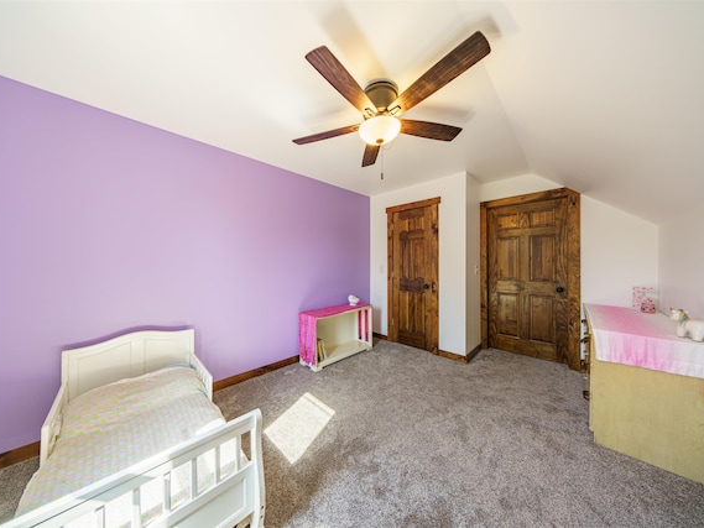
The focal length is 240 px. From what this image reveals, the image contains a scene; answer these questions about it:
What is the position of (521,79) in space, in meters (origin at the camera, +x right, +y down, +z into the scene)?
(0.91, -1.01, 1.39)

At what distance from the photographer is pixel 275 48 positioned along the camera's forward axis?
124cm

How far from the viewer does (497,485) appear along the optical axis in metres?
1.40

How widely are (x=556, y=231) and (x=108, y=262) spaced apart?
4454mm

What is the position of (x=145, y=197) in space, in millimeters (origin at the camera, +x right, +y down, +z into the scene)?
(-1697, -541, 1844)

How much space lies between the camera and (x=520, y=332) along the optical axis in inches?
130

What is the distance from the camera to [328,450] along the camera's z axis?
1.59 m

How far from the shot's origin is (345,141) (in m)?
2.20

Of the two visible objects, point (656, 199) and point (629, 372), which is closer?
point (629, 372)

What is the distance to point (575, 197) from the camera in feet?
9.45

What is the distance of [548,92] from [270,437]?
9.09ft

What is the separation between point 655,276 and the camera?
2595mm

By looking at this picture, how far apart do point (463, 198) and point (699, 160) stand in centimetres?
175

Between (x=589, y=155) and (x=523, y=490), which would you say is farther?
(x=589, y=155)

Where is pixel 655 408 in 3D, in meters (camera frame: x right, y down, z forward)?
(1.82, 0.88, 1.59)

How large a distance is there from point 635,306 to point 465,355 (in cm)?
164

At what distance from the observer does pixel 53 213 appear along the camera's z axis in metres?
1.47

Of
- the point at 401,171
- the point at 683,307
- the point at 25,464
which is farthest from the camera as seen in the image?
the point at 401,171

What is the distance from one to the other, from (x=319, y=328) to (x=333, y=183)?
2007 mm

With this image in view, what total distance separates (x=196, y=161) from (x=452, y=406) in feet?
10.3

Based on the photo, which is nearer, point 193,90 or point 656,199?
point 193,90

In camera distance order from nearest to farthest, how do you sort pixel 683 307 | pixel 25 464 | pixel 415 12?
pixel 415 12, pixel 25 464, pixel 683 307

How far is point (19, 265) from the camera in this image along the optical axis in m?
1.36
